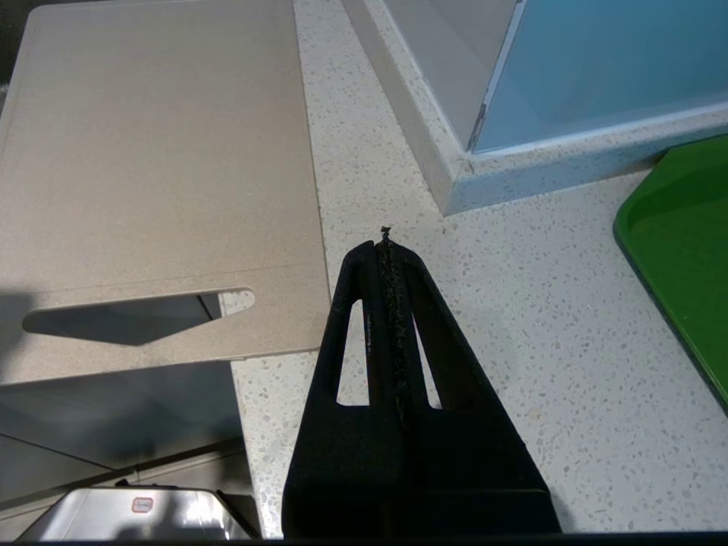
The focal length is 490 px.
Is point [547, 140] more remote from the camera than point [158, 434]? Answer yes or no.
no
I'm trying to tell which is farther from the camera, point [539, 419] or point [161, 462].
point [161, 462]
I need to know: is point [128, 481] nearer the camera than point [240, 214] is? Answer yes or no.
no
camera to point [396, 159] distance pls
[metres] Roughly is fine. Digits only.
0.39
